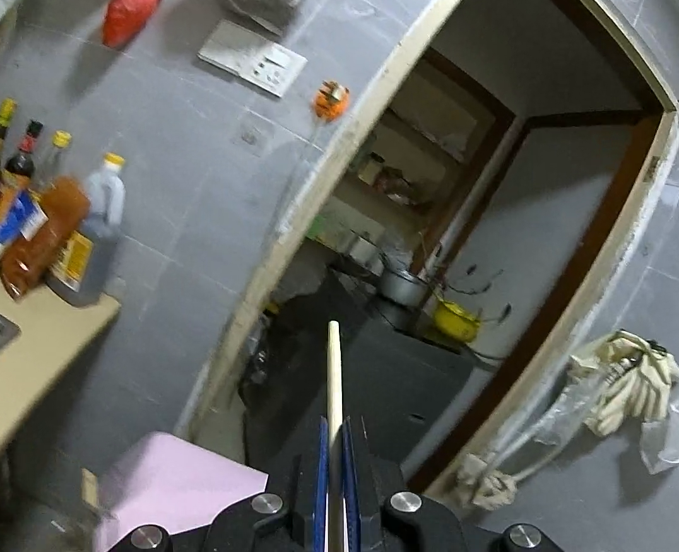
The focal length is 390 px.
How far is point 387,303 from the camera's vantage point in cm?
146.9

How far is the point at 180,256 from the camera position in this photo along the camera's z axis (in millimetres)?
666

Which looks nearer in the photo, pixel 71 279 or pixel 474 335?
pixel 71 279

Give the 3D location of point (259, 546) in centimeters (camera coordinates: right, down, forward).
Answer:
(-1.7, 5.5, 6.5)

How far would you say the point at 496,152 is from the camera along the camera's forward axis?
1.95 m

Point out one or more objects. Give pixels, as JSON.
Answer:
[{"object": "chopstick", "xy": [334, 393]}]

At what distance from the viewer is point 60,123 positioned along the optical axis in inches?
21.67

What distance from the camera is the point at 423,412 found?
1.33m

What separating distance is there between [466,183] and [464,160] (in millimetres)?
143

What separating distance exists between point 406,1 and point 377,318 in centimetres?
89.5

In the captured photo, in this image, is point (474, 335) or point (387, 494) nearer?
point (387, 494)

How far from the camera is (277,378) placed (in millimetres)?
1604

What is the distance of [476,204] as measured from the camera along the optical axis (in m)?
1.95

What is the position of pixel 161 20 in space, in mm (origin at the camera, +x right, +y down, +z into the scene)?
(-312, -477, 538)

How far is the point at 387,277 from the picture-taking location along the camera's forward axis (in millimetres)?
1520

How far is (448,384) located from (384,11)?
3.853ft

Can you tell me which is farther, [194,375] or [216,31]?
[194,375]

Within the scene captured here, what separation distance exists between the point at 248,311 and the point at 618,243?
93.2 cm
